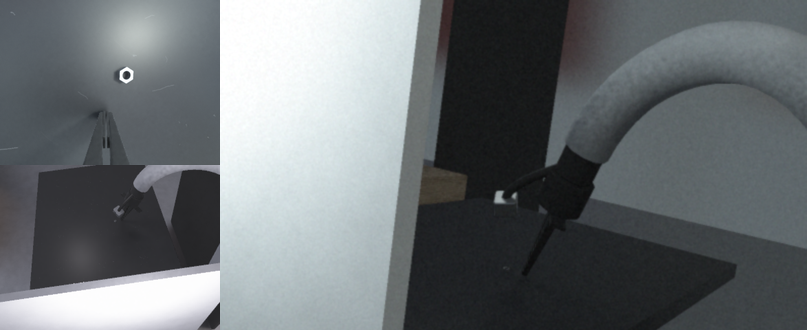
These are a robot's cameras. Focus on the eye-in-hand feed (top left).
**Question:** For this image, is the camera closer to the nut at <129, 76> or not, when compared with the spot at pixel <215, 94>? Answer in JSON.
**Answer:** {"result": true}

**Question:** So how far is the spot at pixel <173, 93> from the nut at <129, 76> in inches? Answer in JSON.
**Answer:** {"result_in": 1.7}

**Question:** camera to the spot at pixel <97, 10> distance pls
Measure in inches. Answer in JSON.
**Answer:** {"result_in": 3.8}

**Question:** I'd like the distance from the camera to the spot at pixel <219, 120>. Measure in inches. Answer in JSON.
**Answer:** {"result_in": 5.7}

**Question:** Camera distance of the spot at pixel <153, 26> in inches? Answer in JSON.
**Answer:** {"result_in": 4.3}

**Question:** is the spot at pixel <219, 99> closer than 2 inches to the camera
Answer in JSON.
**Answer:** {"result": false}

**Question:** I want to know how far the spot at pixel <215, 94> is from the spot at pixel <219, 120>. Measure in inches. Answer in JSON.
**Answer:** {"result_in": 1.1}

